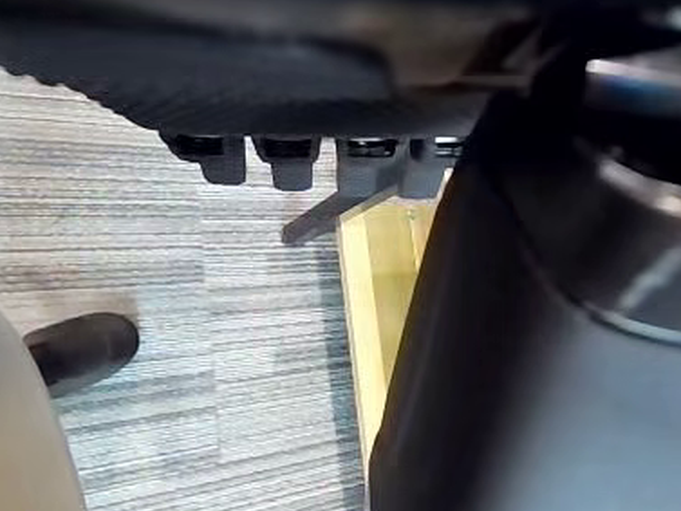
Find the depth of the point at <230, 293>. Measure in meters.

0.590 m

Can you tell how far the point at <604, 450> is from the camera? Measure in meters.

0.041 m

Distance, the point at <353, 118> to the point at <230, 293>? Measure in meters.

0.546 m

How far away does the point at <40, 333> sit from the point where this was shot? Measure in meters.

0.490 m

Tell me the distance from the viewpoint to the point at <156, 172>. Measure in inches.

22.4 in

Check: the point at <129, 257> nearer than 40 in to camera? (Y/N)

Y

